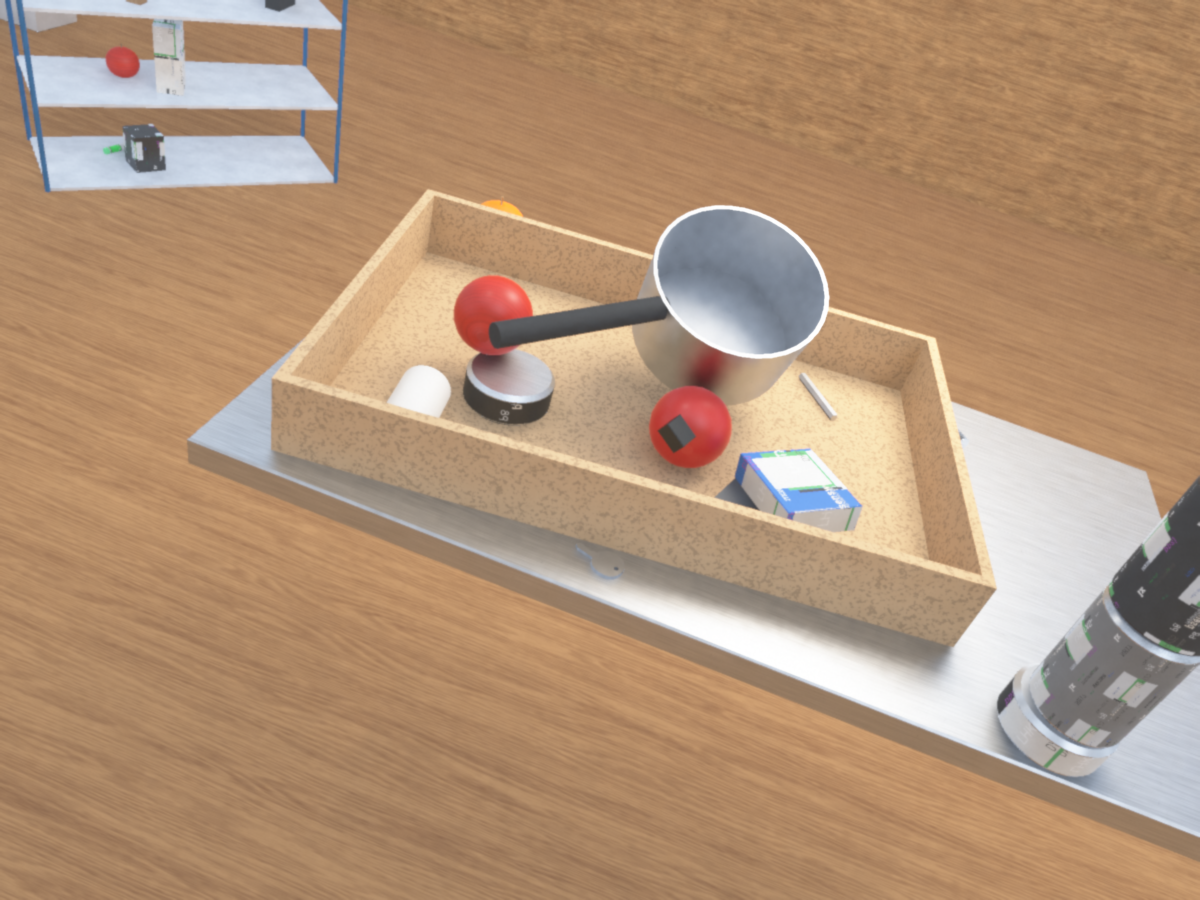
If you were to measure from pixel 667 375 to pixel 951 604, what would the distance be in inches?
12.83

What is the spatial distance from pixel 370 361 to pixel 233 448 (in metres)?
0.174

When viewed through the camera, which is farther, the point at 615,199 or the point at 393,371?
the point at 615,199

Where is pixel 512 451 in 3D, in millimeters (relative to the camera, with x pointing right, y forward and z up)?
(-70, 734, -1)

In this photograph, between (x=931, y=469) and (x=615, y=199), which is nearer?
(x=931, y=469)

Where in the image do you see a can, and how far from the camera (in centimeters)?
[508,387], 85.5 centimeters

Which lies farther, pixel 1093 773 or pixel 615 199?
pixel 615 199

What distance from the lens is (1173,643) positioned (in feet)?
1.996

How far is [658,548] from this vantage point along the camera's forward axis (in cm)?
77.1

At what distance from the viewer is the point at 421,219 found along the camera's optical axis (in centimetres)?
101.0

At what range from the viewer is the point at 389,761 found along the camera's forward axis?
1312 mm

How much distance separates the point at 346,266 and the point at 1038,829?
6.179 ft

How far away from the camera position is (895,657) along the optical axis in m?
0.759

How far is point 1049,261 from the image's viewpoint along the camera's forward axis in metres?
3.440

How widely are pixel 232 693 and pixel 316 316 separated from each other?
1009 millimetres

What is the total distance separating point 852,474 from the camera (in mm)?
937

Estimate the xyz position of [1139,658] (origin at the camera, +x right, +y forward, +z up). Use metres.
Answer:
(0.365, 0.626, -0.141)

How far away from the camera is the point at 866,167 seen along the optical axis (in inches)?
147.95
